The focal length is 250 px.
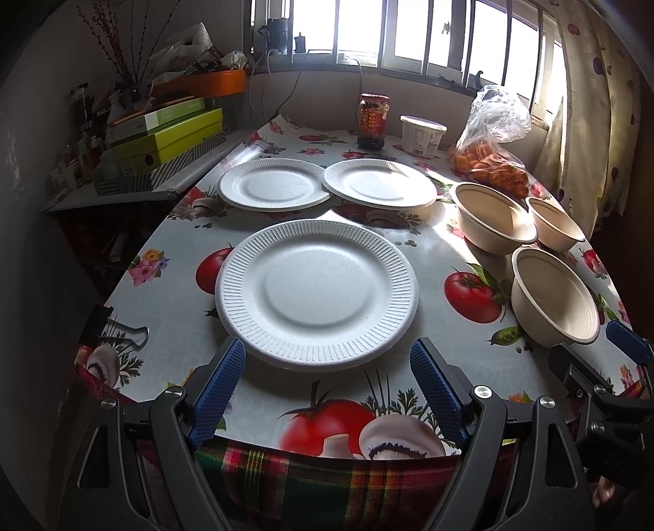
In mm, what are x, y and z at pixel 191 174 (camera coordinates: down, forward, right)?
(-204, 433, -275)

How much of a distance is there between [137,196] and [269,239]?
1.228 feet

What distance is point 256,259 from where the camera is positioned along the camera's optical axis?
0.783 feet

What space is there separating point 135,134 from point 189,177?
0.571 ft

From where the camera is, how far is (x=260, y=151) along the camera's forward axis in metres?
0.483

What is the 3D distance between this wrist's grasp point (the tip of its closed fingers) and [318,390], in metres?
0.052

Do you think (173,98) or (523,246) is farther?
(173,98)

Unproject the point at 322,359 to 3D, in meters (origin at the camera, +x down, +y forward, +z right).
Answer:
(0.057, 0.162, -0.002)

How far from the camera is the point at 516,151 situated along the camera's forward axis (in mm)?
616

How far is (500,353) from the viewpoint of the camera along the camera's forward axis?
0.174 m

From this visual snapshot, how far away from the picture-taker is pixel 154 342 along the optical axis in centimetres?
17.2

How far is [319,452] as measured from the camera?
0.123 m

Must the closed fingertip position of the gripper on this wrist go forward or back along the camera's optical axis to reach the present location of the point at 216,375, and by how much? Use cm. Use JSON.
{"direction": "back", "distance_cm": 4.9}

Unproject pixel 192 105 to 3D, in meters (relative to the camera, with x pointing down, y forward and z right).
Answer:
(-0.427, 0.463, -0.337)

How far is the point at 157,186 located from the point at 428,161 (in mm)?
600

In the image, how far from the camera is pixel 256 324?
0.613 ft

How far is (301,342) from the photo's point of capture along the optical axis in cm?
17.9

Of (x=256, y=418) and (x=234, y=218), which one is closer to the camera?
(x=256, y=418)

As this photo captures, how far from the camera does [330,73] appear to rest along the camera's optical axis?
0.589 metres

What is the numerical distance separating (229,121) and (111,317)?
706 mm

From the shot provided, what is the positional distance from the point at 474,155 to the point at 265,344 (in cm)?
58.0

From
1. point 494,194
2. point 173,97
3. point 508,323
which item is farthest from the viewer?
point 173,97

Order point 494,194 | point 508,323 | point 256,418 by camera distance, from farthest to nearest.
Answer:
point 494,194, point 508,323, point 256,418

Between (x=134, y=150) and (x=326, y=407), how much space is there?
569mm

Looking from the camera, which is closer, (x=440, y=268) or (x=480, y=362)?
(x=480, y=362)

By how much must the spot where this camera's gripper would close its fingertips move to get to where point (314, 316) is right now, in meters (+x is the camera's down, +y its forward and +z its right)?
(-0.001, 0.070, -0.009)

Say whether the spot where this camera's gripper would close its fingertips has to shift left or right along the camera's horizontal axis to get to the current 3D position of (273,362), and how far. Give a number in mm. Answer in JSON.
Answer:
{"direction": "left", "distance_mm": 35}
